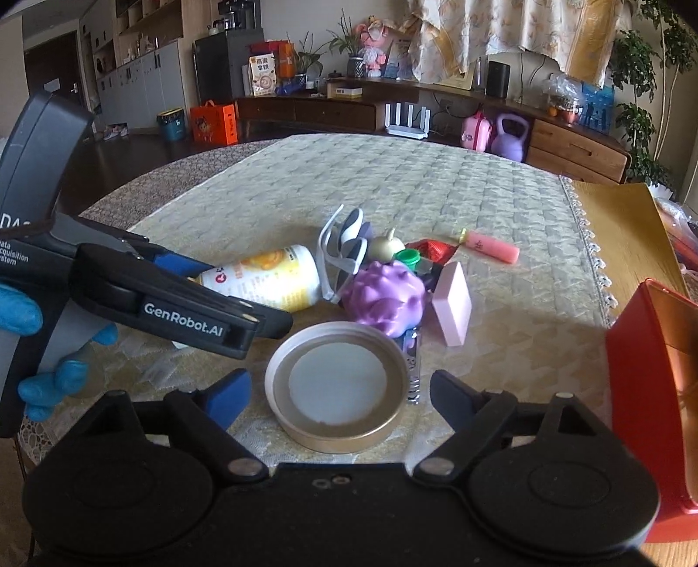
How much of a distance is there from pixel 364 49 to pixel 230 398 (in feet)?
6.931

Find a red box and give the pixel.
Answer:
[650, 392]

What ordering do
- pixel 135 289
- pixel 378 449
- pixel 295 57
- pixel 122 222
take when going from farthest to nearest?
1. pixel 295 57
2. pixel 122 222
3. pixel 378 449
4. pixel 135 289

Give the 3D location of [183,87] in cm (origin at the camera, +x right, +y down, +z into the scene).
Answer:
(-142.6, -187.1, 219.2)

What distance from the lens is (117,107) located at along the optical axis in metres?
2.902

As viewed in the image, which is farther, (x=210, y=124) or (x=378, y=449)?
(x=210, y=124)

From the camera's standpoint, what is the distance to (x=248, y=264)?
206 mm

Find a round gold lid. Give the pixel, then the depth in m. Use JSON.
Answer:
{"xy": [338, 387], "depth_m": 0.140}

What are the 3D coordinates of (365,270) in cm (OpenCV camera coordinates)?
(1.4, -1.7, 20.1)

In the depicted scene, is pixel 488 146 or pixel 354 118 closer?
pixel 488 146

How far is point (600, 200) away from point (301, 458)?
58.8cm

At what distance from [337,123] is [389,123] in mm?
312

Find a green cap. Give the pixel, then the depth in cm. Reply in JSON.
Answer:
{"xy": [408, 255], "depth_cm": 21.5}

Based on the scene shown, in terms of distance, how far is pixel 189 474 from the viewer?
50 millimetres

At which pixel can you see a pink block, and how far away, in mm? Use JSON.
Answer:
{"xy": [453, 307], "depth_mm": 200}

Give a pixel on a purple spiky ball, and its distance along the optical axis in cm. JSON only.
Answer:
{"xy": [386, 299], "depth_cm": 18.6}

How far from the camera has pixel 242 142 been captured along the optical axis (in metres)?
2.148

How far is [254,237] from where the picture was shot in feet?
1.028

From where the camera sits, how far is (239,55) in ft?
5.987

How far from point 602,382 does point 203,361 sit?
291mm

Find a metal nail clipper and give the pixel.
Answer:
(412, 366)

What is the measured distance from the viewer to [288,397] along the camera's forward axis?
5.35 inches

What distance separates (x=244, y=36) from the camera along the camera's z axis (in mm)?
1763
